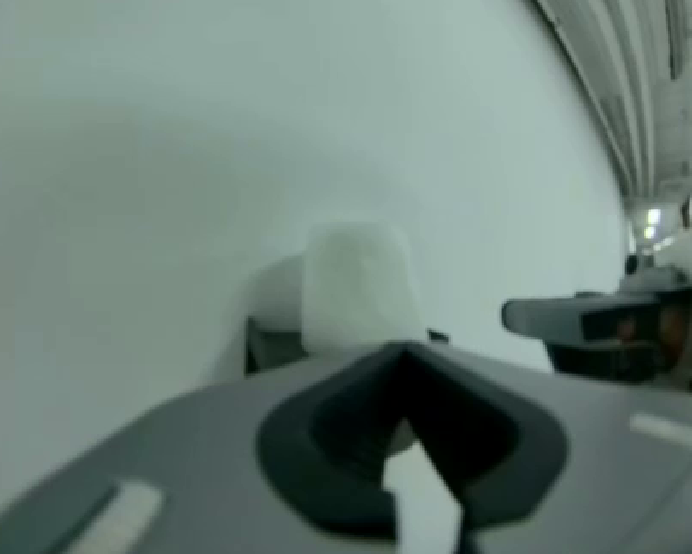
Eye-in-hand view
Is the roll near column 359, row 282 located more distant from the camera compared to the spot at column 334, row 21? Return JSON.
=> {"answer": false}
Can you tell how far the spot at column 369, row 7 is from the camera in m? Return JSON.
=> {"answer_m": 0.261}
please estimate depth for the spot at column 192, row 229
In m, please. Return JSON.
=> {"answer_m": 0.220}
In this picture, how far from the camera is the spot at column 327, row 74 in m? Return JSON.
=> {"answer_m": 0.253}
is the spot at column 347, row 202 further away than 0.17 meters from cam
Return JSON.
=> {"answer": true}
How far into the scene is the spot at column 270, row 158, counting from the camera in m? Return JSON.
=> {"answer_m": 0.242}
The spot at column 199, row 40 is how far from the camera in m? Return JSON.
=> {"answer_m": 0.182}
